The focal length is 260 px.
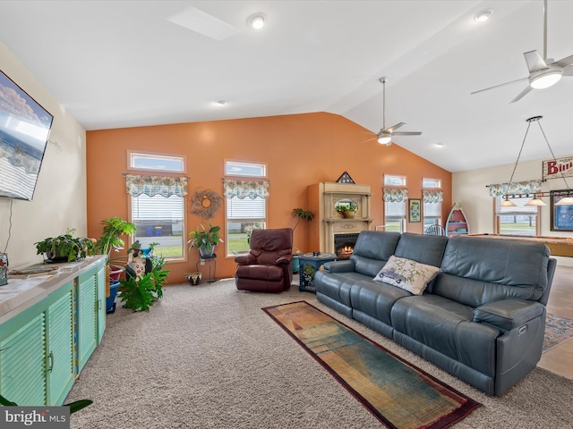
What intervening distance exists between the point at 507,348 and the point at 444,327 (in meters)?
0.39

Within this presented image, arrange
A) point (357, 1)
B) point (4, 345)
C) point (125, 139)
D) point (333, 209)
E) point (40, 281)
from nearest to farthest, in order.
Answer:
point (4, 345)
point (40, 281)
point (357, 1)
point (125, 139)
point (333, 209)

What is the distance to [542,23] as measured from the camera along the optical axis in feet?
10.5

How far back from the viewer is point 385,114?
19.9 feet

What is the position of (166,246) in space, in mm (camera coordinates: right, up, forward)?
(-2300, -607, 5023)

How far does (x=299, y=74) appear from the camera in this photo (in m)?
3.64

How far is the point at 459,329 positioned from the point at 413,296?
2.34 feet

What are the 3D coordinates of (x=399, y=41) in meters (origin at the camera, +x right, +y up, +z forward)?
(1.41, 2.16, 3.28)

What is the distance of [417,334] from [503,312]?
0.70 metres

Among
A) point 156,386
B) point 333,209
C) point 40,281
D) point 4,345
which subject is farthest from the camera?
point 333,209

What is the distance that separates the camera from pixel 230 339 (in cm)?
276

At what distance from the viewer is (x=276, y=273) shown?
423cm

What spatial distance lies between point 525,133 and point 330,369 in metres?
6.69

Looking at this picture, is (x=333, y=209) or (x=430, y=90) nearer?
(x=430, y=90)

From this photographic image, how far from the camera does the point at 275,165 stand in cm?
591

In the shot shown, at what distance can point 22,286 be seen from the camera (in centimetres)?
159

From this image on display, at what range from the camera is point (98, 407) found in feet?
5.88

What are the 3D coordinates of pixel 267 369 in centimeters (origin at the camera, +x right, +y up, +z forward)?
(-16, -131, 222)

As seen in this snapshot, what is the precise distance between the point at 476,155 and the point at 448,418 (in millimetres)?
7421

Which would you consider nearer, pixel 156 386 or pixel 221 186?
pixel 156 386

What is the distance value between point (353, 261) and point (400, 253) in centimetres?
77

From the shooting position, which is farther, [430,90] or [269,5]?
[430,90]

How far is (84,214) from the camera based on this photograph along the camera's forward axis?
13.8 feet
